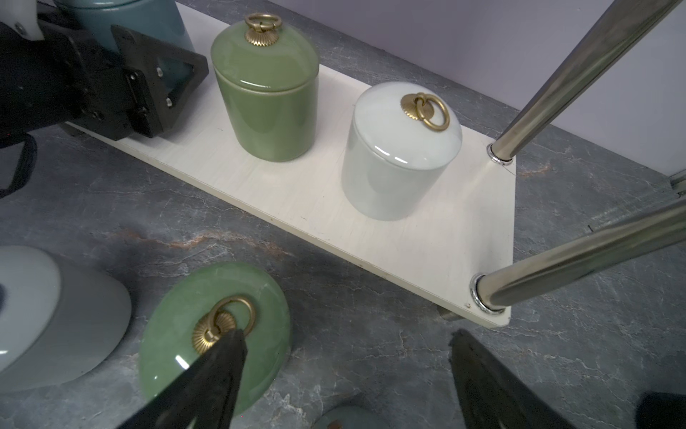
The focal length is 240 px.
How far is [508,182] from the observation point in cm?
25.7

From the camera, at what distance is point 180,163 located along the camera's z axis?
0.680 feet

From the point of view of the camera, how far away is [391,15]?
414 mm

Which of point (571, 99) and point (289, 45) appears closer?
point (289, 45)

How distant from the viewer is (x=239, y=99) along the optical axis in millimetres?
167

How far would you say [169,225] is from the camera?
24.6 cm

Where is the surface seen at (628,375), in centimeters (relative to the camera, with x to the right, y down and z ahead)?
(29.5, 16.2, 24.9)

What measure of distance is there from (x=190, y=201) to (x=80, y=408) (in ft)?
0.558

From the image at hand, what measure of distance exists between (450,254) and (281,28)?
0.208 meters

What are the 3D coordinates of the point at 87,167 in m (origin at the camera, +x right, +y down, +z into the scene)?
(-0.281, -0.042, 0.261)

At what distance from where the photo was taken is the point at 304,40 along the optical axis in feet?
0.574

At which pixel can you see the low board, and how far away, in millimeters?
(334,208), 211 millimeters

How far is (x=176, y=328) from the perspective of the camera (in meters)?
0.129

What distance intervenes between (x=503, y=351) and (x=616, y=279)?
198mm

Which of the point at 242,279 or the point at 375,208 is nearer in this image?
the point at 242,279

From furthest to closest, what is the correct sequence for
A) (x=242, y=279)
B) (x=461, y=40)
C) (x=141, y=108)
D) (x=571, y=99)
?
(x=461, y=40) > (x=571, y=99) > (x=141, y=108) > (x=242, y=279)

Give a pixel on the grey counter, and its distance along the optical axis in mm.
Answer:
(148, 208), 251 mm

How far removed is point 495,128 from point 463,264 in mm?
302

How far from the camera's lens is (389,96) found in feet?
0.505
